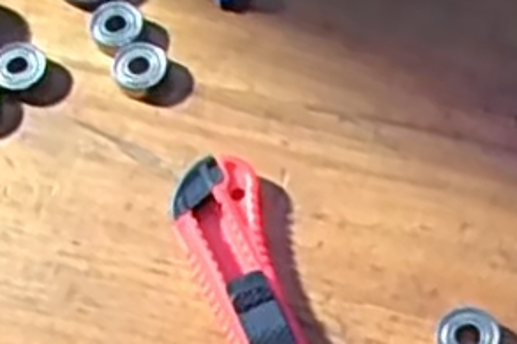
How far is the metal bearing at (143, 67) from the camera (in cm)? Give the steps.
Edge pixels: (112, 67), (167, 67)
True size ≈ 2.1 cm
Apparent size = 167 - 112 = 55 px
Focal length ≈ 1110 px
Distance = focal length * true size / apparent size = 1110 * 2.1 / 55 = 42.4 cm
